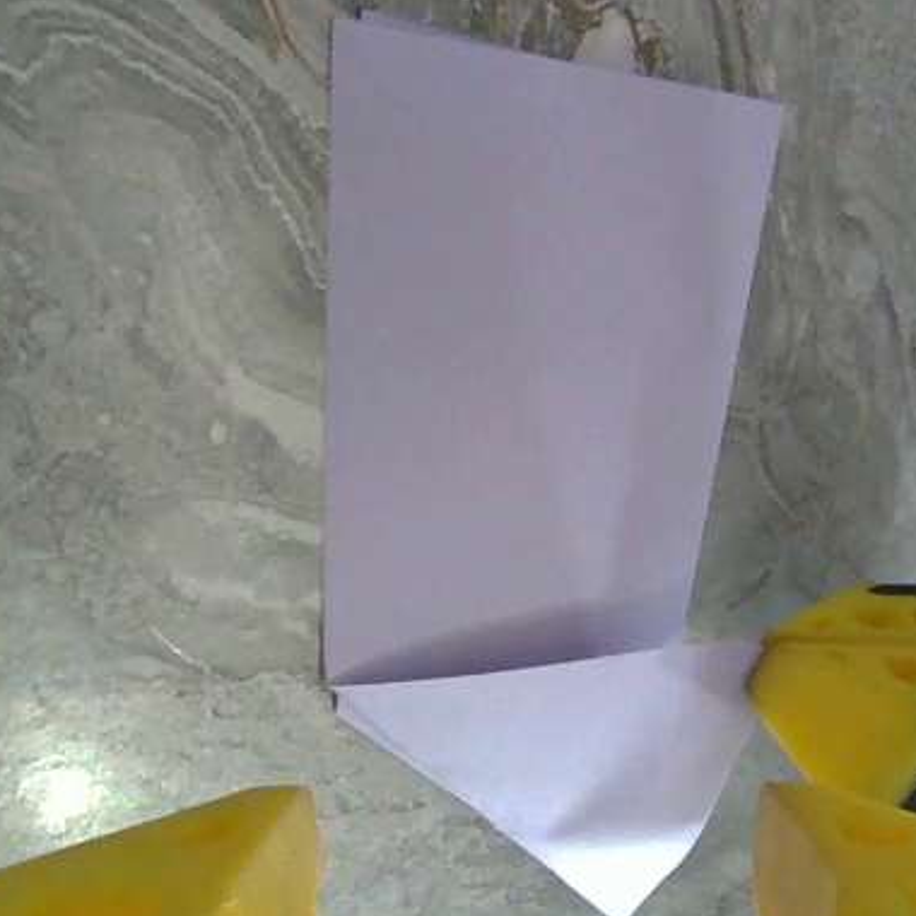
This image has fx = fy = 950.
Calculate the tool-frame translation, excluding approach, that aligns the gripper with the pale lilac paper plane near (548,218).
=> Right: 0.1 inches; up: 1.7 inches.
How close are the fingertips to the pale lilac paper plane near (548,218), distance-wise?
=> 3.9 inches.
